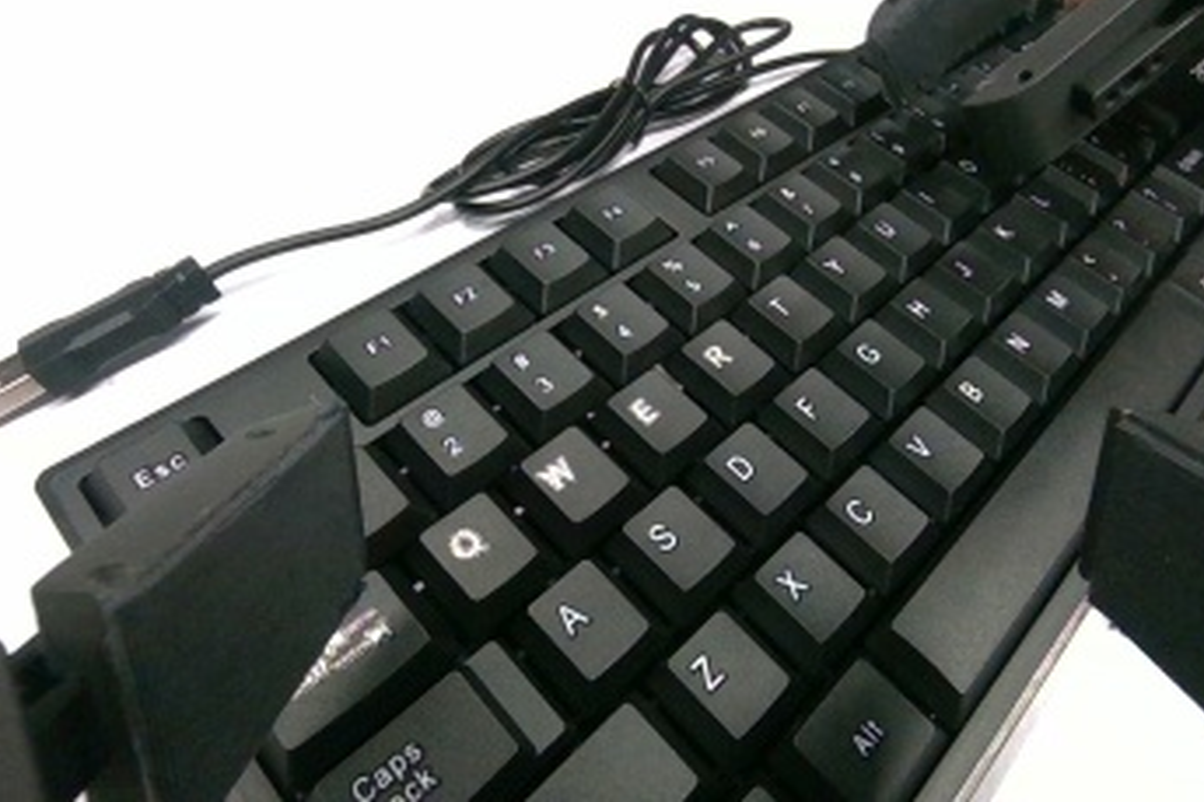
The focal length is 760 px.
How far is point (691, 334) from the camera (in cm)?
14.9
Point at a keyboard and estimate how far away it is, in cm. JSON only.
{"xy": [729, 404], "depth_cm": 13.8}
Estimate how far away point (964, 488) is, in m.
0.134
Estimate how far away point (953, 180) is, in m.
0.186
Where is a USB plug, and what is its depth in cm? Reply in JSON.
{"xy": [68, 355], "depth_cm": 13.9}
